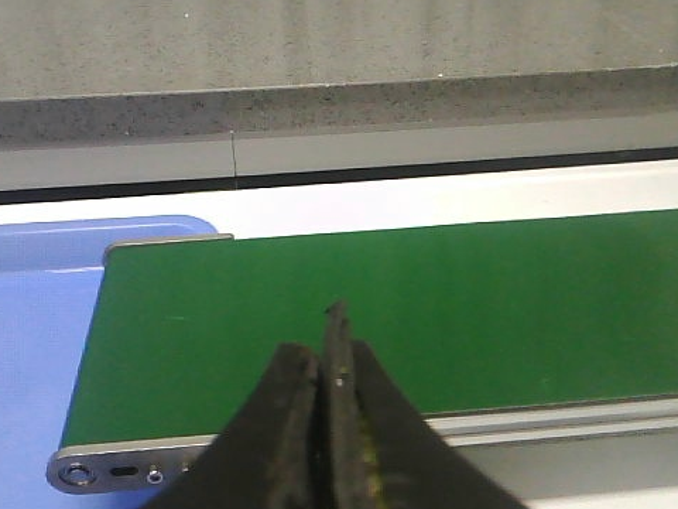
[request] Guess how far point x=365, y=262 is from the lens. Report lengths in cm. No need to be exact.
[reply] 42cm
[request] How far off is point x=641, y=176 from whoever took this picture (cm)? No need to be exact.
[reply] 62cm
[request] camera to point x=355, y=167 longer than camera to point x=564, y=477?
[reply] Yes
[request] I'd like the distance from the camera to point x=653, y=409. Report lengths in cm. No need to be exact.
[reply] 34cm
